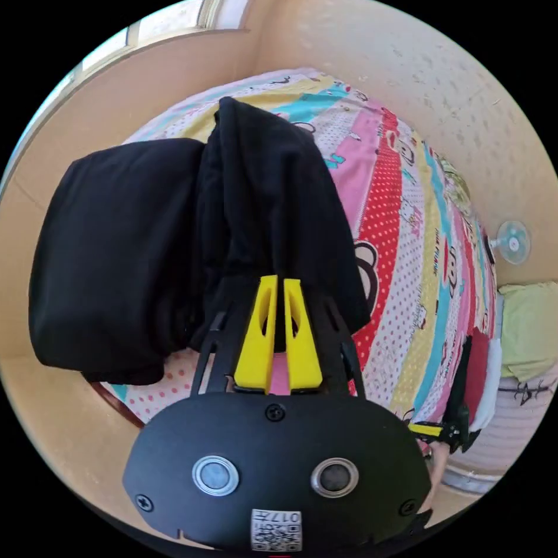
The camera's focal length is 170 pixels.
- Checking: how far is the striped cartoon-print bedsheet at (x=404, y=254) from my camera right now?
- 0.310 m
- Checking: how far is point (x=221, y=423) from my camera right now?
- 0.041 m
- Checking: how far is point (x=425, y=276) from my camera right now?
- 0.324 m
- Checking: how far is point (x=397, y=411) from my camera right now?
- 0.235 m
